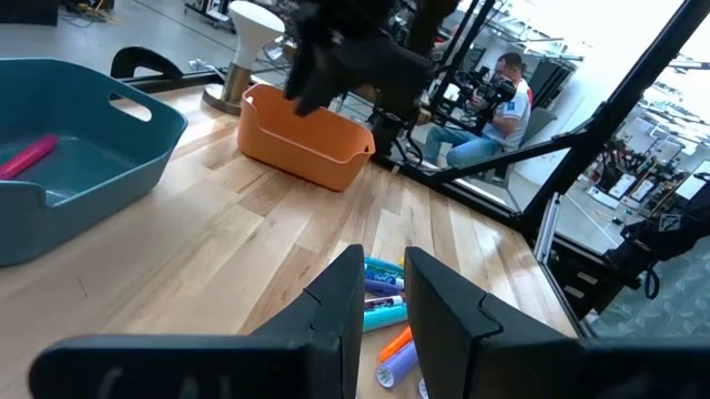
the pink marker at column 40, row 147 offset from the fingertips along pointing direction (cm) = 23.3
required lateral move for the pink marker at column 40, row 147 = left
